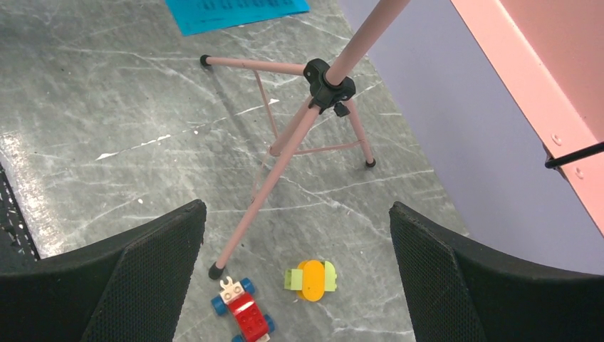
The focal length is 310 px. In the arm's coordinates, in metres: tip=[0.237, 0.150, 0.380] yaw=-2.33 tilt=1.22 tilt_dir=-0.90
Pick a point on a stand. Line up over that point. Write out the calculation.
Stand: at (330, 96)
Going straight down, the gripper lands at: (220, 252)
Error right in the picture ≈ 0.079 m
Error up in the picture ≈ 0.152 m
Picture right, in the arm's axes = (cos(yaw), sin(yaw)) = (cos(-2.33), sin(-2.33)) = (-0.688, -0.725)
Picture up, in the arm's axes = (-sin(yaw), cos(yaw)) = (0.725, -0.688)
Move = error right × picture right + error up × picture up = 0.079 × (-0.688, -0.725) + 0.152 × (0.725, -0.688) = (0.056, -0.162) m
Goal = tip + move = (0.237, 0.150) + (0.056, -0.162) = (0.293, -0.012) m
Distance to move = √(0.056² + (-0.162)²) = 0.171 m
Lined up before moving (within 0.02 m)? 0.171 ≥ 0.02, so no
